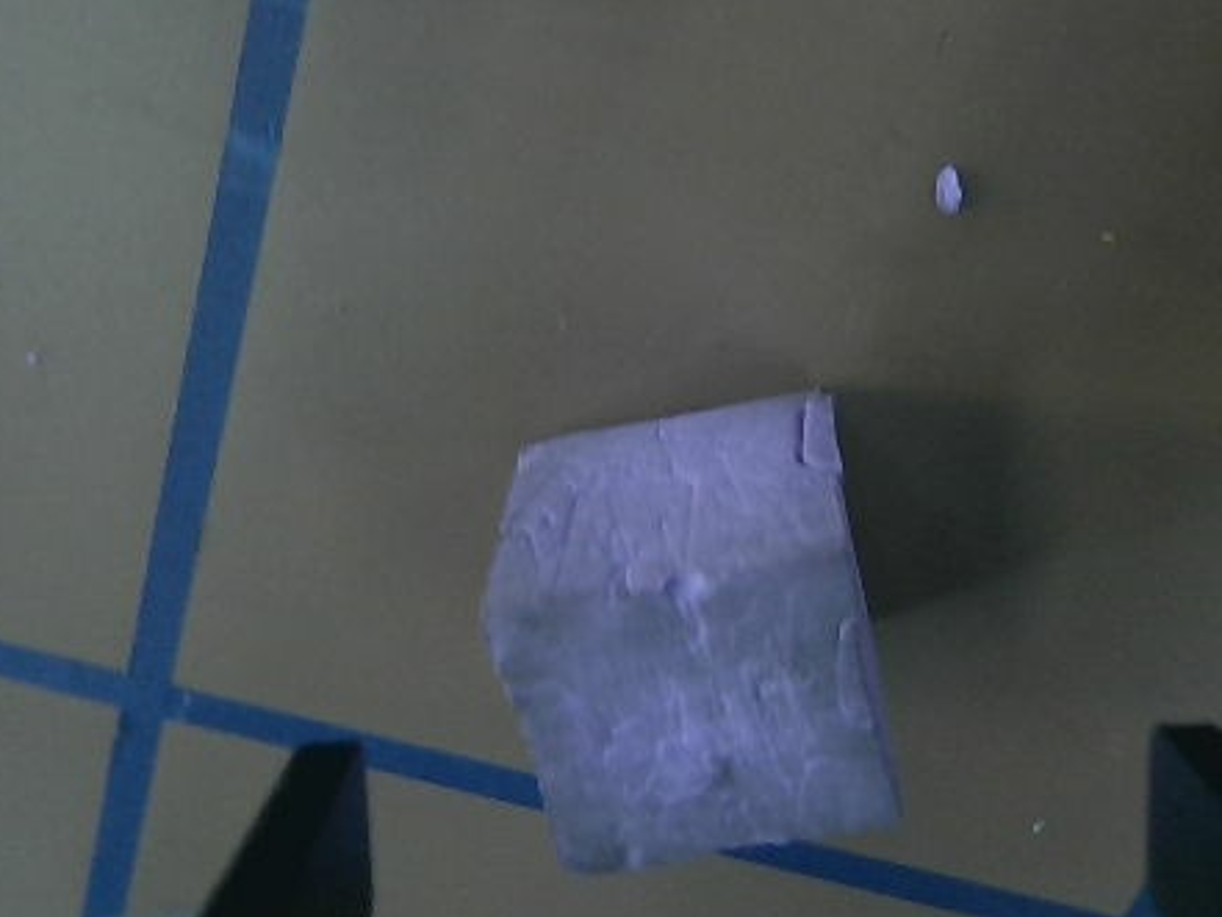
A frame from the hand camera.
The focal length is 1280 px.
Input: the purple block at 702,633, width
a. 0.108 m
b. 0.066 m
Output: b
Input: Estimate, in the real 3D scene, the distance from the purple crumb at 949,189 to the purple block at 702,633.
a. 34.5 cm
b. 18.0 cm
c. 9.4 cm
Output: c
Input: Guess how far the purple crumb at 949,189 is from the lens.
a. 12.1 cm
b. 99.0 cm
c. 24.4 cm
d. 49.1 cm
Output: c
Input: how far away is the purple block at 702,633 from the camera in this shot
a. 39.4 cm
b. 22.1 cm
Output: b
